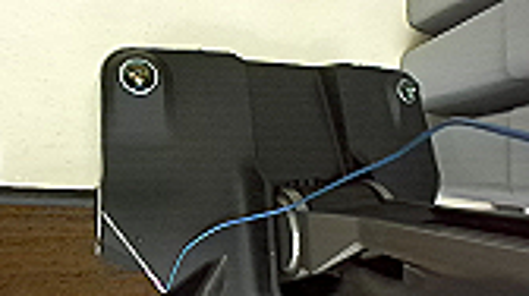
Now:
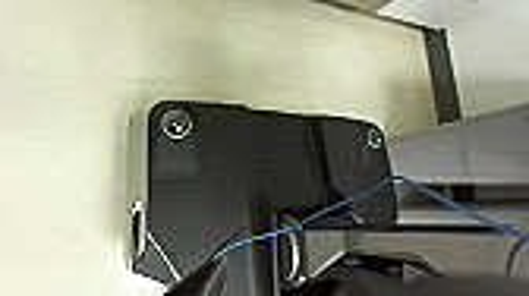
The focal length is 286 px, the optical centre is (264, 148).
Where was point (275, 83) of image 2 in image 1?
[283, 35]
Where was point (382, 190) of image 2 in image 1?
[416, 152]
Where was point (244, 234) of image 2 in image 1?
[231, 215]
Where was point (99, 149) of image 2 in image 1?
[76, 119]
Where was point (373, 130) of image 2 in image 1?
[405, 80]
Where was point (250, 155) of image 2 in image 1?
[239, 114]
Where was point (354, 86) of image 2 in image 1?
[381, 36]
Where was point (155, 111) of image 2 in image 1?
[111, 61]
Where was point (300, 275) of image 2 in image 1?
[301, 269]
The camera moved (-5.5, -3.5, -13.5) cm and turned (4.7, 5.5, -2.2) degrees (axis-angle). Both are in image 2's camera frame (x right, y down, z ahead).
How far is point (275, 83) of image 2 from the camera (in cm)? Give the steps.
Same point in image 1: (283, 35)
Lens distortion: small
Without the rotation = (283, 35) rotated by (-4.7, -5.5, 2.2) degrees = (259, 62)
Disparity in y = 62 - 83 = -21 px
Pixels from centre = 62 - 148 = -86 px
Depth = (focal length * move down - pixels from centre * move ahead) / disparity = (286 * (-3.5) - (-86) * (-13.5)) / (-21) = (-1001 - 1161) / (-21) = -2162 / (-21) = 103.0 cm
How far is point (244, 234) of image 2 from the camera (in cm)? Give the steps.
Same point in image 1: (231, 215)
Lens distortion: small
Without the rotation = (231, 215) rotated by (-4.7, -5.5, 2.2) degrees = (199, 240)
Disparity in x = 199 - 244 = -45 px
Pixels from centre = 199 - 264 = -65 px
Depth = (focal length * move right - pixels from centre * move ahead) / disparity = (286 * (-5.5) - (-65) * (-13.5)) / (-45) = (-1573 - 877.5) / (-45) = -2450.5 / (-45) = 54.5 cm
